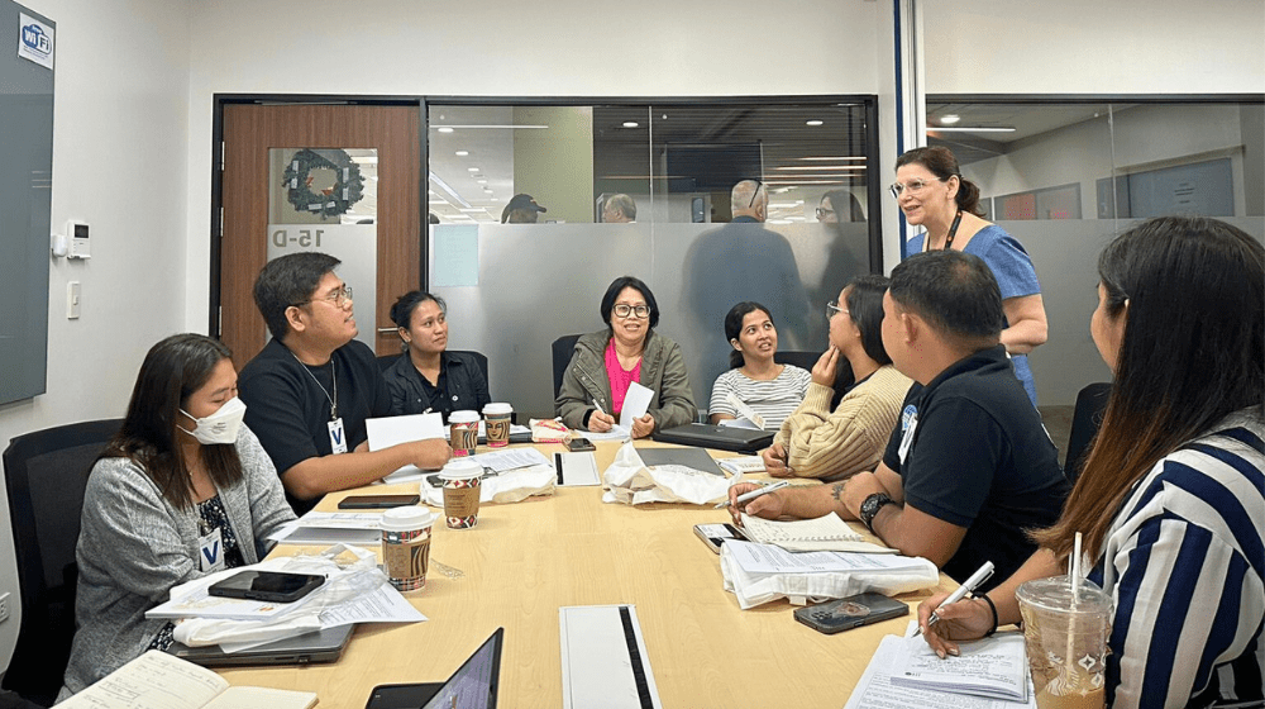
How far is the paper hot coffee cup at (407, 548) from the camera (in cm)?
134.3
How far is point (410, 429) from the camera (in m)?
2.31
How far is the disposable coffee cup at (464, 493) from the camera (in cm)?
172.4
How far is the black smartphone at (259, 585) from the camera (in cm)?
121.0
